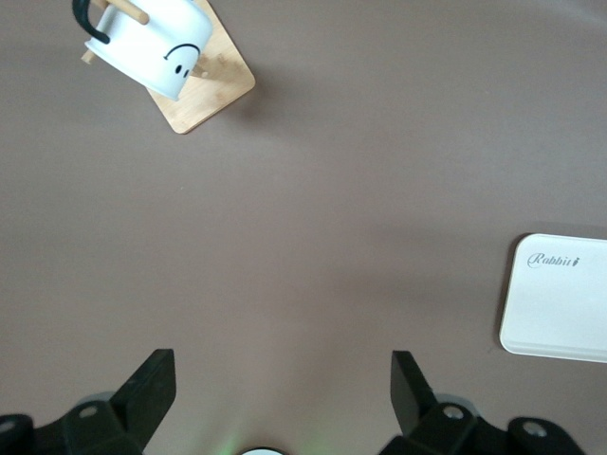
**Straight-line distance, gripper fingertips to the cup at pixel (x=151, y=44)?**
12.4 inches

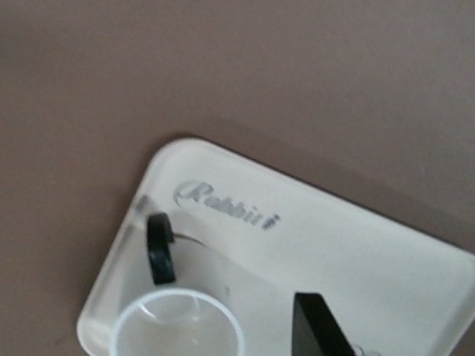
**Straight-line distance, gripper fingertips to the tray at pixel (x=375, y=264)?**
14.1 inches

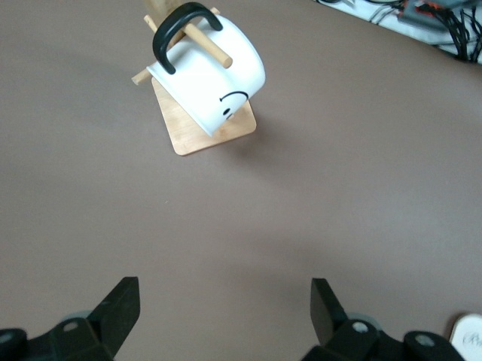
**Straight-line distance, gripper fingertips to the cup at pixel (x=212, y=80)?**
7.4 inches

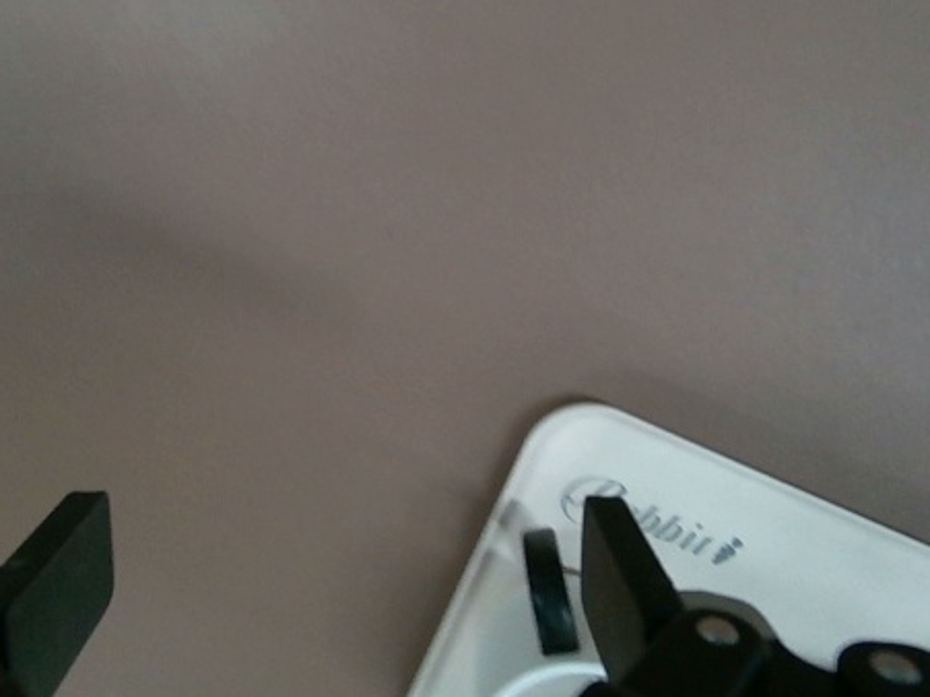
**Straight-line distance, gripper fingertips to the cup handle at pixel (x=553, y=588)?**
7.8 inches

